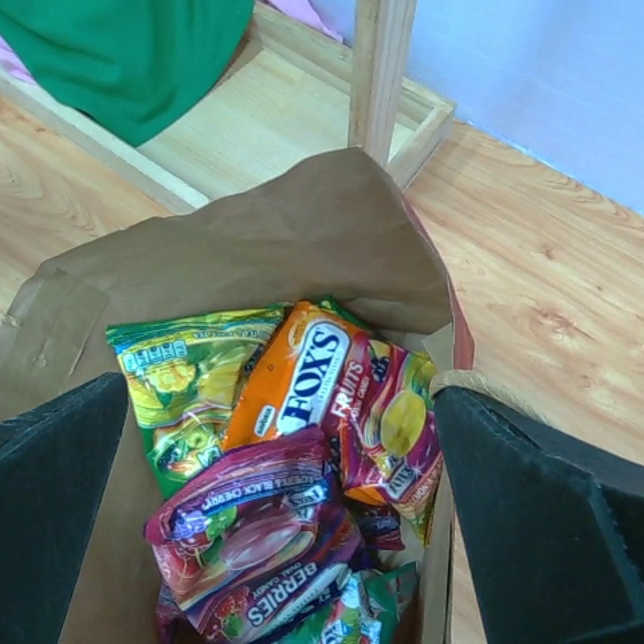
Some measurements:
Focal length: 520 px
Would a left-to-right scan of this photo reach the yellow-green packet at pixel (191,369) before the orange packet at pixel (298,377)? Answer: Yes.
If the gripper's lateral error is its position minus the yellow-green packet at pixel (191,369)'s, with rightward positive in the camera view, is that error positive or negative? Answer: Positive.
